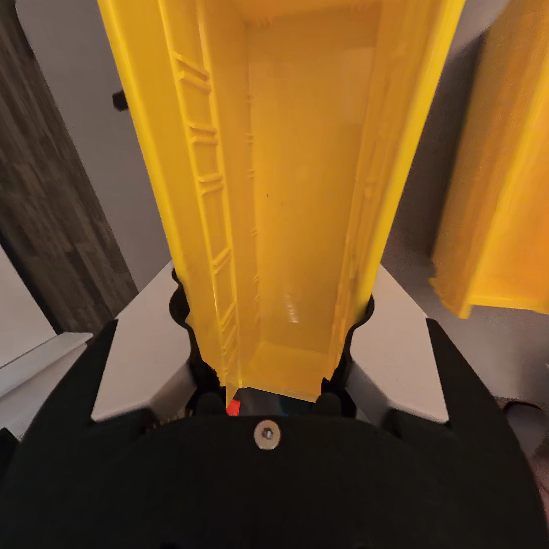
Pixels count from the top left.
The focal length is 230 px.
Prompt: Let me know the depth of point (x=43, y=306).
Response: 2.152 metres

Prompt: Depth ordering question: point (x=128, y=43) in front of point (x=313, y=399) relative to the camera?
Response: yes

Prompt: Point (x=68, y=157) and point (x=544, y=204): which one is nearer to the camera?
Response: point (x=544, y=204)

